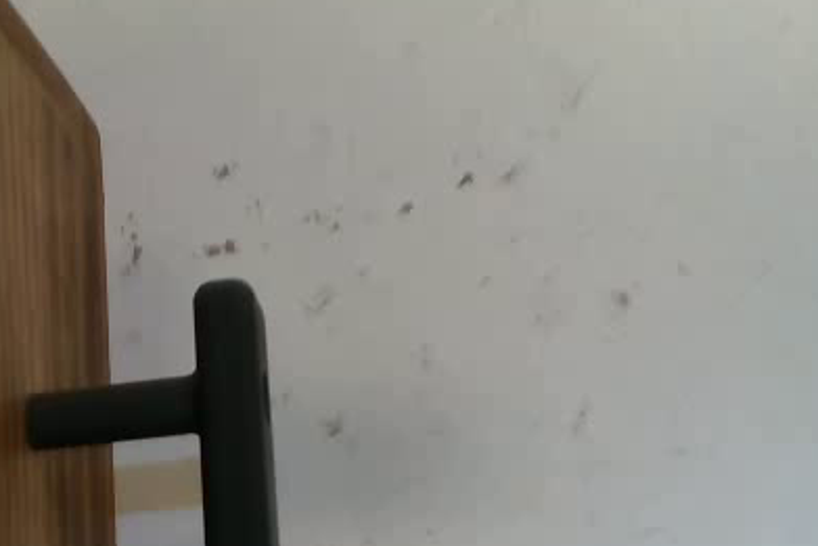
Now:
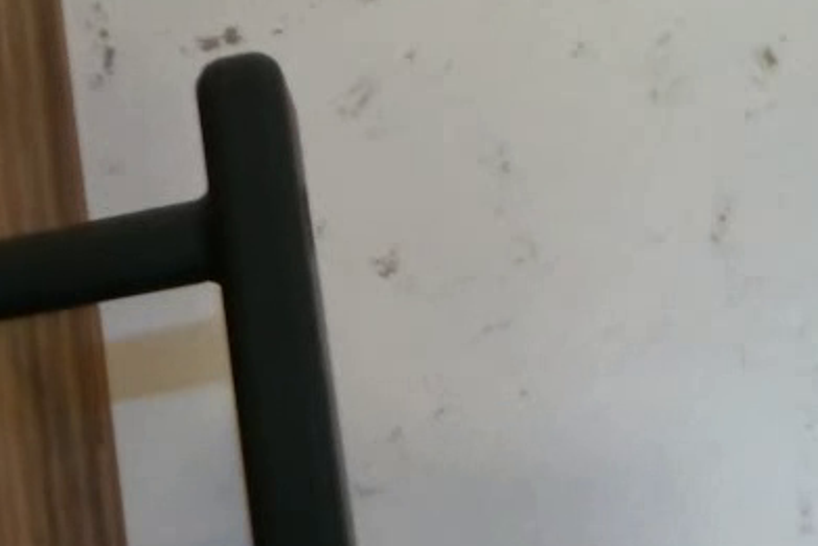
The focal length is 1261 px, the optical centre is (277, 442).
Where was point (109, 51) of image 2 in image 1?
[137, 249]
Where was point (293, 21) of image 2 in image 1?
[277, 240]
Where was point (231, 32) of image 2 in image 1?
[229, 243]
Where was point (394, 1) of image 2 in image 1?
[353, 231]
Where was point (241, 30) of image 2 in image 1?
[237, 243]
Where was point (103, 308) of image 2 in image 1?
[115, 447]
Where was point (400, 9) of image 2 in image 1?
[357, 238]
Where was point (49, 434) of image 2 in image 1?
[67, 536]
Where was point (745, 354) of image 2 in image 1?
[594, 515]
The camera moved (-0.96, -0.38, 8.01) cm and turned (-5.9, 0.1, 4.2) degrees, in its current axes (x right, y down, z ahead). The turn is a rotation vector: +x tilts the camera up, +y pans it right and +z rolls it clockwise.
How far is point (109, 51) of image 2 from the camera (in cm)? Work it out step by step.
Same point in image 1: (137, 249)
Lens distortion: small
Without the rotation = (137, 249) rotated by (5.9, -0.1, -4.2) degrees = (113, 125)
Shift in y = 125 - 51 = 74 px
Pixels from centre = 125 - 442 = -317 px
Depth = (focal length * move down - pixels from centre * move ahead) / shift = (1261 * (-0.38) - (-317) * 8.01) / 74 = (-479.18 - (-2539.17)) / 74 = 2059.99 / 74 = 27.8 cm
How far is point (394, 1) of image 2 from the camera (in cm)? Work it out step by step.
Same point in image 1: (353, 231)
Lens distortion: small
Without the rotation = (353, 231) rotated by (5.9, -0.1, -4.2) degrees = (332, 90)
Shift in y = 90 - 1 = 89 px
Pixels from centre = 90 - 442 = -352 px
Depth = (focal length * move down - pixels from centre * move ahead) / shift = (1261 * (-0.38) - (-352) * 8.01) / 89 = (-479.18 - (-2819.52)) / 89 = 2340.34 / 89 = 26.3 cm
